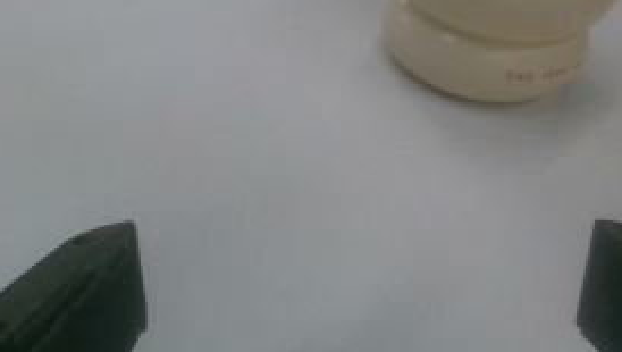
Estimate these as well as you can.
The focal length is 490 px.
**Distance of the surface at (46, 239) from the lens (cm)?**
Roughly 16.8 cm.

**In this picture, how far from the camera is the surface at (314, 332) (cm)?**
Roughly 15.1 cm.

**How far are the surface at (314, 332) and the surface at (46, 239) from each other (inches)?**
My estimate is 3.8 in.

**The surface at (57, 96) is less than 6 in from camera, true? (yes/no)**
No

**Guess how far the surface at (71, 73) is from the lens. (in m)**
0.236 m from the camera.

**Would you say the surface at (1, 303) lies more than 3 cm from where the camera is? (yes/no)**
Yes

